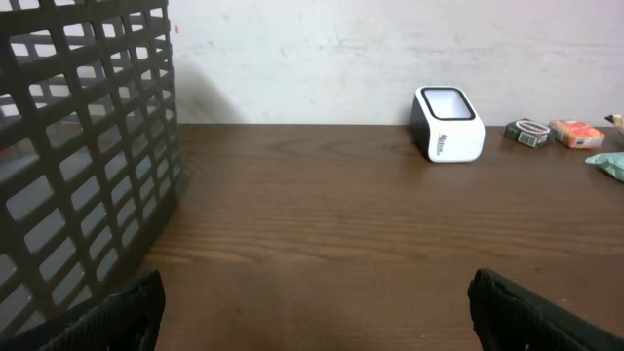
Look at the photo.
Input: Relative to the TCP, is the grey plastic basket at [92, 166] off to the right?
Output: Nope.
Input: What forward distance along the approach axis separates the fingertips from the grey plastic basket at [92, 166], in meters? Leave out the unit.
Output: 0.115
